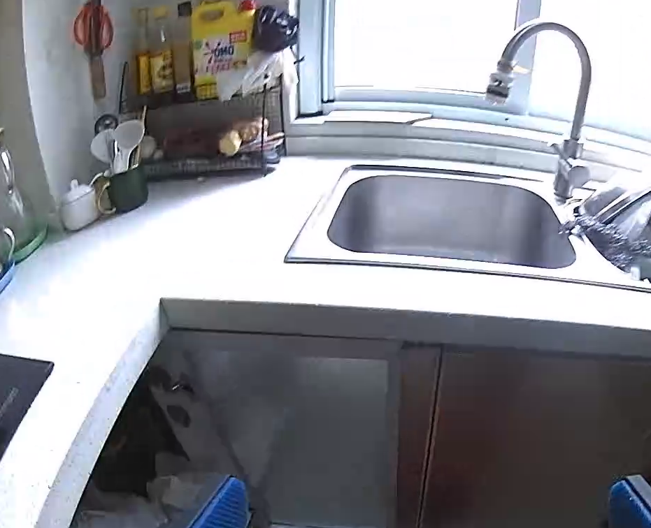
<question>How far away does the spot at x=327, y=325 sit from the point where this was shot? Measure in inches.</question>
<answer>About 20.7 inches.</answer>
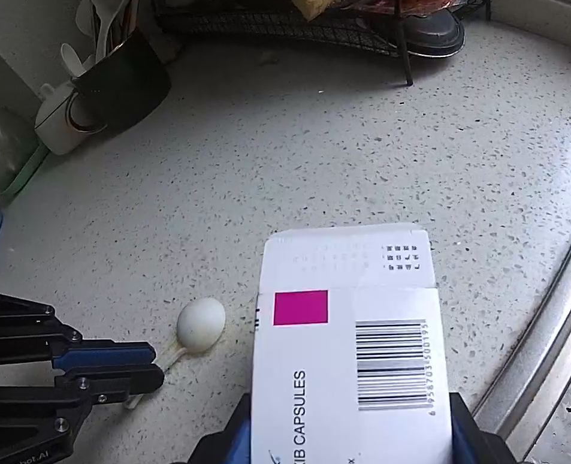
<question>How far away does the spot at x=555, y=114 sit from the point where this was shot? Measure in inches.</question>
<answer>About 7.8 inches.</answer>
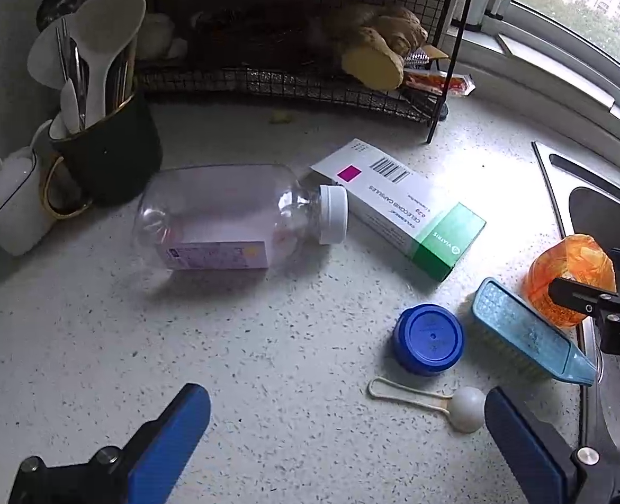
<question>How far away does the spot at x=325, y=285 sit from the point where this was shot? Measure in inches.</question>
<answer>About 8.7 inches.</answer>
